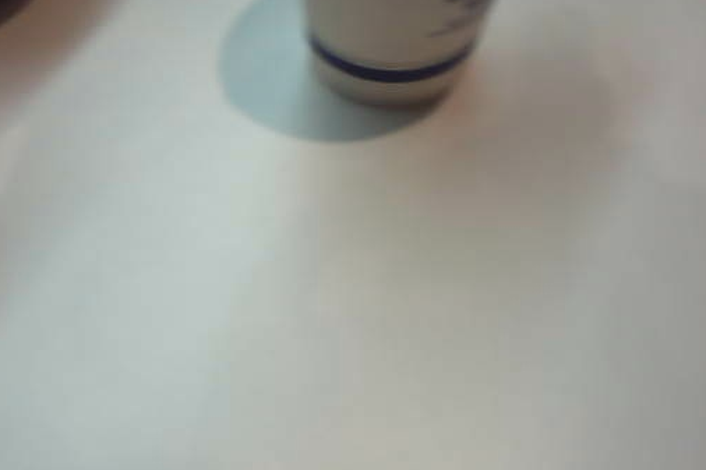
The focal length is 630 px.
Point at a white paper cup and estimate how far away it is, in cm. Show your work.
Pixel: (385, 48)
Edges: (311, 48), (472, 48)
Size in the image = 472 - 311 = 161 px
Real size ≈ 4.6 cm
Depth = focal length * real size / size in the image = 630 * 4.6 / 161 = 18.0 cm
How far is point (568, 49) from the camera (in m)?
0.20
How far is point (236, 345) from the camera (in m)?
0.16
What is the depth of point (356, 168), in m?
0.18
